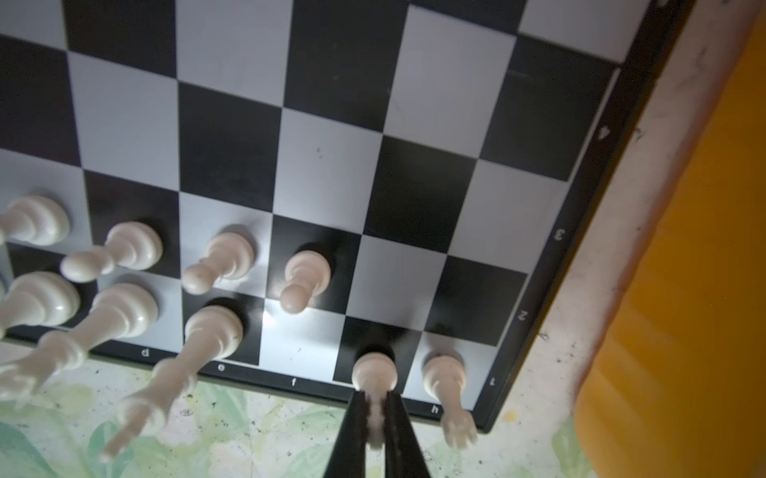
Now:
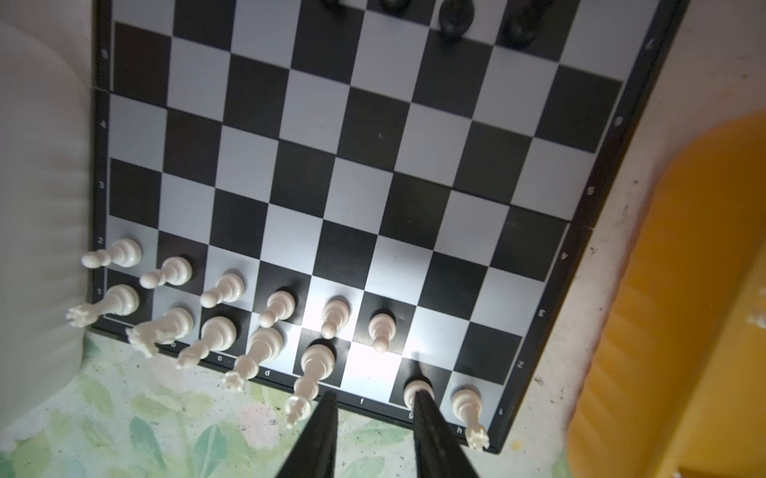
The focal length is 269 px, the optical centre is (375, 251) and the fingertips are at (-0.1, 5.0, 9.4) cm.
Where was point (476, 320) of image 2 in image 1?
[456, 253]
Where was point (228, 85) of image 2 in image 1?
out of view
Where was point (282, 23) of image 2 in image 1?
out of view
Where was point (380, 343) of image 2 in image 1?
[291, 296]
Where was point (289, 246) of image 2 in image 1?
[133, 141]
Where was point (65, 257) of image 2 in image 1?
out of view
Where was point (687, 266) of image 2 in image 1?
out of view
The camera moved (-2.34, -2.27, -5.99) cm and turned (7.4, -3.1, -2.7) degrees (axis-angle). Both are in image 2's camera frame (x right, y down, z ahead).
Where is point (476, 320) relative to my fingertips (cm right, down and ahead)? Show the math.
Match in image 1: (456, 253)
Lens distortion: small, but non-square pixels can throw off triangulation
Estimated depth ≈ 15.5 cm
Right of the camera ≈ 5.8 cm
Down from the camera ≈ 3.7 cm
From the fingertips = (right, down, depth) - fingertips = (5.8, 3.7, 15.5) - (-0.1, 5.0, 9.4) = (5.9, -1.3, 6.1) cm
Would the fingertips close on that exact spot? no
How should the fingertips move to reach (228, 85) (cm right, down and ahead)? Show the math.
Match in image 1: out of view, so can't triangulate
Estimated depth ≈ 14.0 cm
Right of the camera ≈ -7.7 cm
Down from the camera ≈ -8.2 cm
From the fingertips = (right, down, depth) - fingertips = (-7.7, -8.2, 14.0) - (-0.1, 5.0, 9.4) = (-7.6, -13.2, 4.6) cm
Would the fingertips close on that exact spot? no
